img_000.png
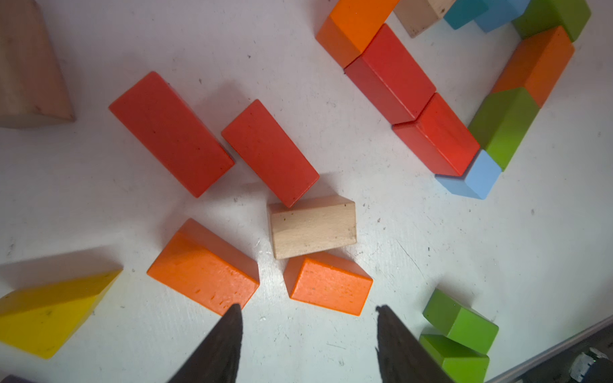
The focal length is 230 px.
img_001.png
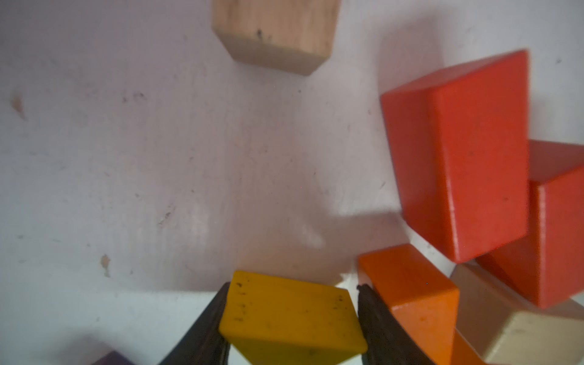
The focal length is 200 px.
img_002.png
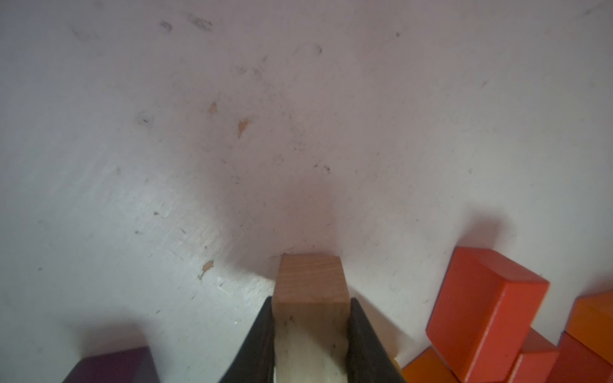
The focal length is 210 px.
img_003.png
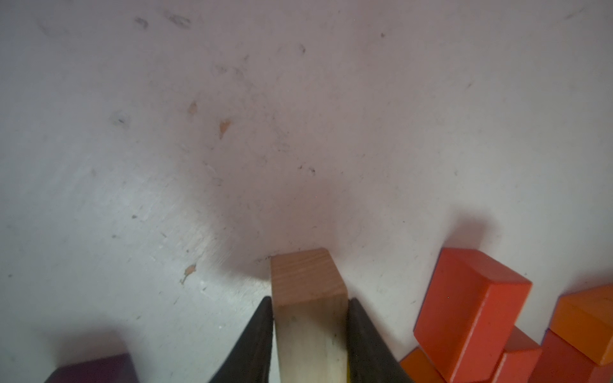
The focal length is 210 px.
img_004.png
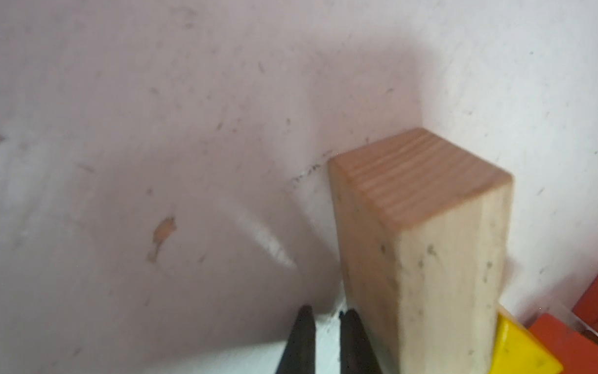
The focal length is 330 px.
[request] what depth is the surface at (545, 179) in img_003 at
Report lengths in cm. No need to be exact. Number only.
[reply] 13
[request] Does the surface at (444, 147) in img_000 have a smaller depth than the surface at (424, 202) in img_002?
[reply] No.
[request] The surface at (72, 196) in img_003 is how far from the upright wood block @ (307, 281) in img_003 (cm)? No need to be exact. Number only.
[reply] 9
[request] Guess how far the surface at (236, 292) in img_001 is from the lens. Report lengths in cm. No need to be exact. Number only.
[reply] 8
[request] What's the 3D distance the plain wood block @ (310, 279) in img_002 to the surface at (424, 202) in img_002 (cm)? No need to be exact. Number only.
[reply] 7
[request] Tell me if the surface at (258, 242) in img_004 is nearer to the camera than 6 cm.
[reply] No.
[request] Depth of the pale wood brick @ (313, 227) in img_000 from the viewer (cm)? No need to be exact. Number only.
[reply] 15
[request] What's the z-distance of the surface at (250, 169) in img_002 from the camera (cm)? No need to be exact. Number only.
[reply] 9
